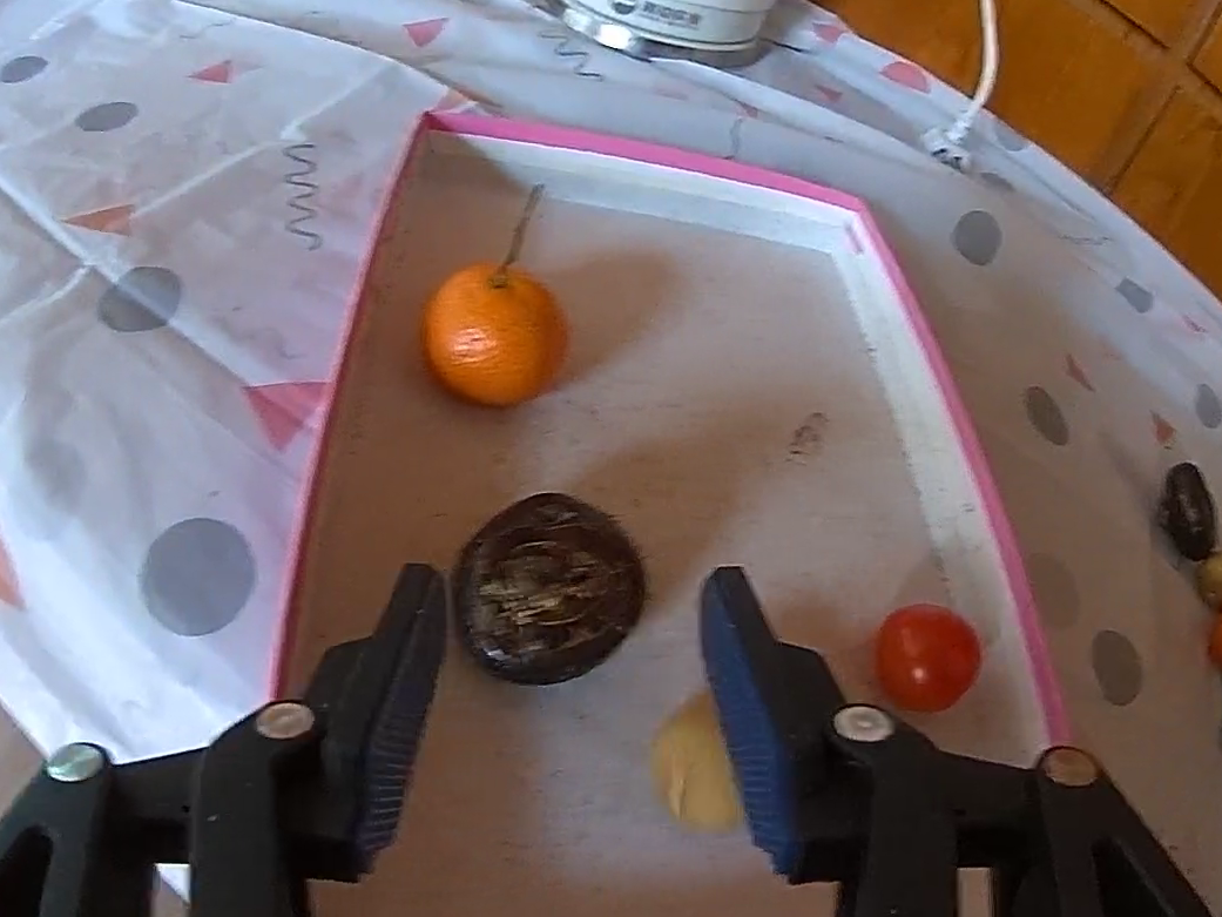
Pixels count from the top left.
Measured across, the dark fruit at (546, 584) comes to 4.4 centimetres.
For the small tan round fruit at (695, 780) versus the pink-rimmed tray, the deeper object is the pink-rimmed tray.
